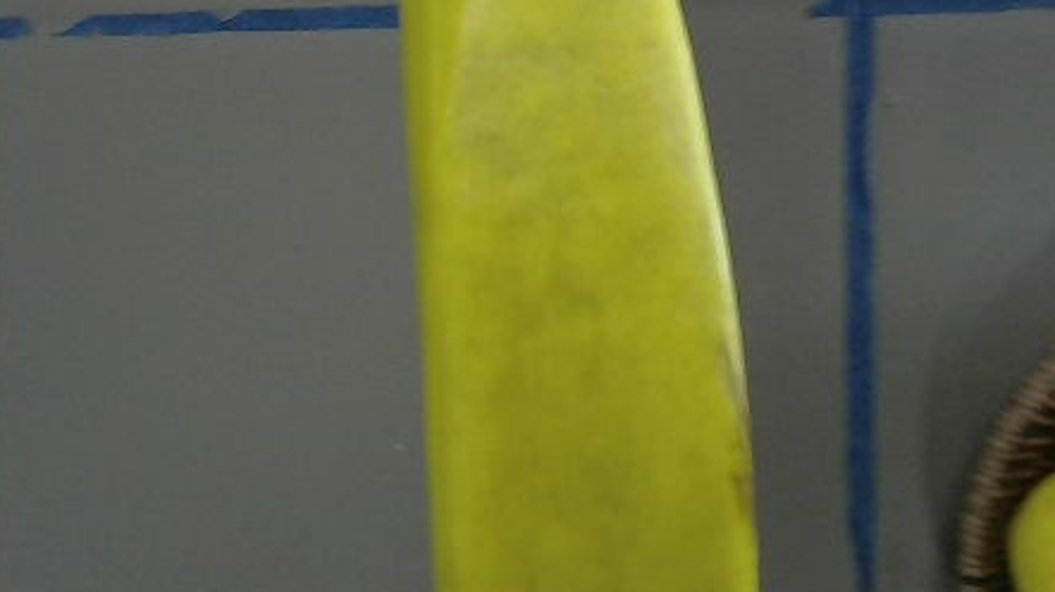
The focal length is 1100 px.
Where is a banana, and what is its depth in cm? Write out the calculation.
Pixel: (588, 409)
Endpoints: (417, 246), (722, 228)
Apparent size = √((722 - 417)² + (246 - 228)²) = 306 px
Physical size ≈ 3.2 cm
Distance from the camera = focal length × physical size / apparent size = 1100 × 3.2 / 306 = 11.5 cm
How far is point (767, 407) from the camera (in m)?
0.416
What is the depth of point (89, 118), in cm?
51.0
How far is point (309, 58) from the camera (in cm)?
47.6
